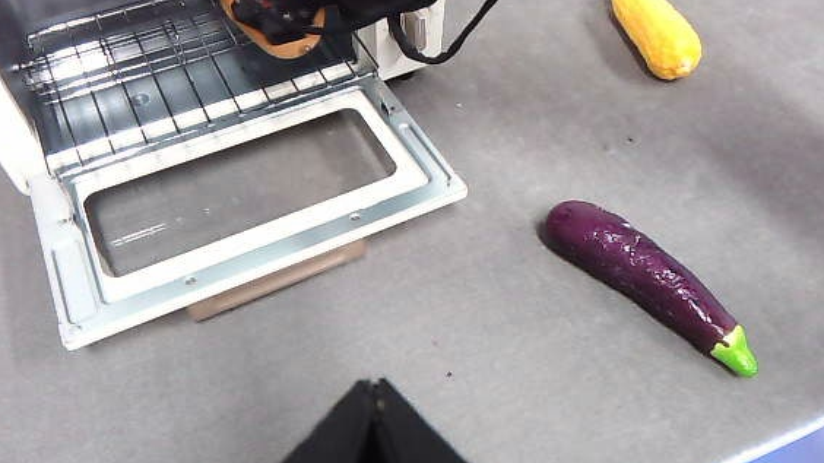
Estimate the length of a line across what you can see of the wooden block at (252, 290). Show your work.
Actual size ≈ 13.9 cm
Opposite edges: (189, 315), (365, 247)
Apparent size = sqrt((365 - 189)^2 + (315 - 247)^2) = 189 px
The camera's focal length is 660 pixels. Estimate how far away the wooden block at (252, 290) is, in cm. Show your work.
Distance from the camera = focal length * actual size / apparent size = 660 * 13.9 / 189 = 48.5 cm
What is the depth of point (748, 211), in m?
0.52
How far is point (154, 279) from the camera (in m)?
0.44
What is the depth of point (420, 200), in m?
0.47
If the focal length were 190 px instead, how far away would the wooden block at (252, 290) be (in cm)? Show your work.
Distance from the camera = focal length * actual size / apparent size = 190 * 13.9 / 189 = 14.0 cm
